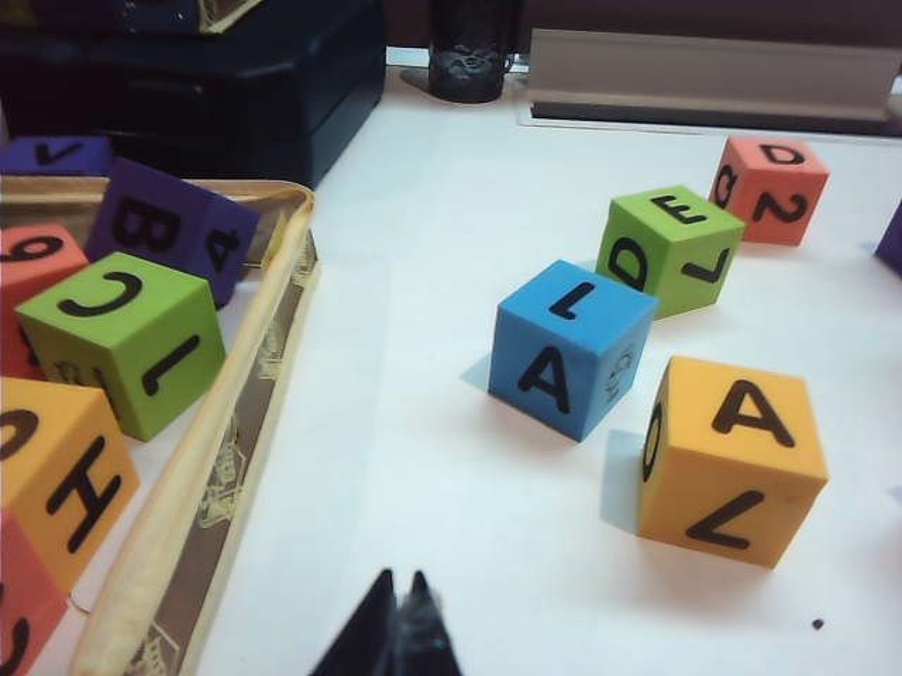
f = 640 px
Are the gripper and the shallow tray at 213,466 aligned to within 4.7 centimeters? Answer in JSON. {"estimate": false}
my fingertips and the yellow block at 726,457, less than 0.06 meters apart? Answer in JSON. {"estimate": false}
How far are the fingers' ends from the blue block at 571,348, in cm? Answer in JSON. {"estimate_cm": 17.1}
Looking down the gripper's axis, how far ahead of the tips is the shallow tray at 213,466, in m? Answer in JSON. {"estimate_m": 0.092}
